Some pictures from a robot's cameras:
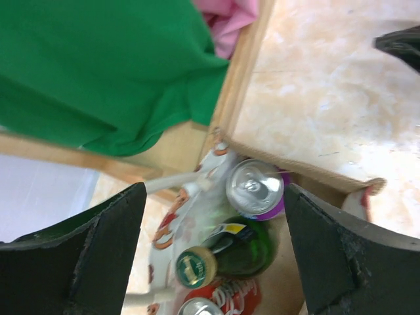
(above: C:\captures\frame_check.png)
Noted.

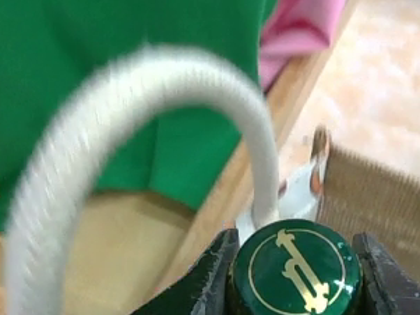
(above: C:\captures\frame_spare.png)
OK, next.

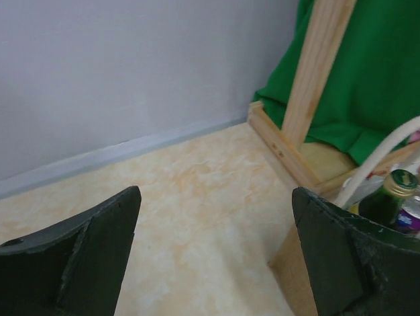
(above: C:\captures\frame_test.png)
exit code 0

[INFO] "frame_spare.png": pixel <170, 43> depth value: 33 centimetres
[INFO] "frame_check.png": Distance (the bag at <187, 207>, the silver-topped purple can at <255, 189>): 7 centimetres
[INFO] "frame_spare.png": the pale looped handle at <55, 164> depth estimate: 9 centimetres
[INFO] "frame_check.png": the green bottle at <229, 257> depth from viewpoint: 23 centimetres
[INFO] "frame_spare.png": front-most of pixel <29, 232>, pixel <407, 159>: Pixel <29, 232>
